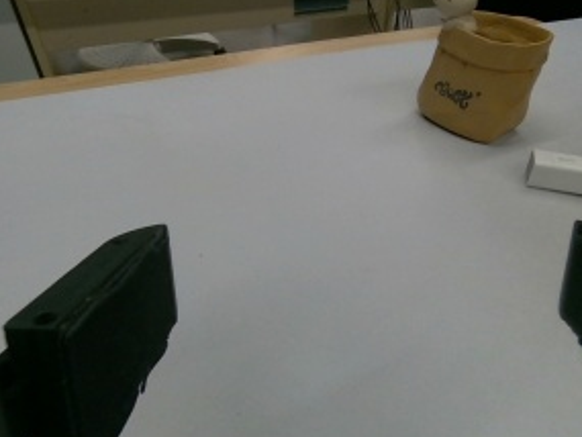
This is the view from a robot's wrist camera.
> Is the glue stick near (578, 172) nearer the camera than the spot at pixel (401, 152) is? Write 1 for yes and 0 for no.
1
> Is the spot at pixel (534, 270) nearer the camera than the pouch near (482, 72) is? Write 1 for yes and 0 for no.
1
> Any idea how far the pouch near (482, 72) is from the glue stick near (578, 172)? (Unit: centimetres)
Just about 9.3 cm.
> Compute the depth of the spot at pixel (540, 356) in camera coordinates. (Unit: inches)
7.4 in.
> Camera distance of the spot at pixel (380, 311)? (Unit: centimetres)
It's about 20.9 cm away.
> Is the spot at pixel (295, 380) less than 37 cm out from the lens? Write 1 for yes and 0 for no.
1
